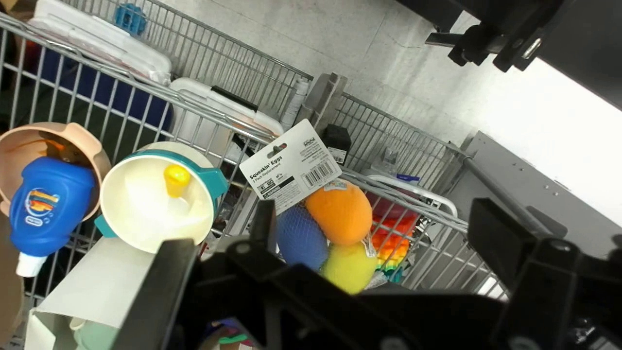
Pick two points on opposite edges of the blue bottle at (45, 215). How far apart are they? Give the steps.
Actual size ≈ 12.9 cm
Edge pixels: (23, 276), (65, 162)
Size in the image = √((65 − 23)² + (276 − 162)²) = 121 px
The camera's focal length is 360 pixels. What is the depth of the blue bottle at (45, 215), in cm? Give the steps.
Depth = focal length × actual size / size in the image = 360 × 12.9 / 121 = 38.4 cm
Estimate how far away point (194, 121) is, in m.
0.820
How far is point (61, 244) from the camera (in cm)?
38.5
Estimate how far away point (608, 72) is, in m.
0.353
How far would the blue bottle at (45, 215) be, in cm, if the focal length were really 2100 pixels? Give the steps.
Depth = focal length × actual size / size in the image = 2100 × 12.9 / 121 = 223.9 cm
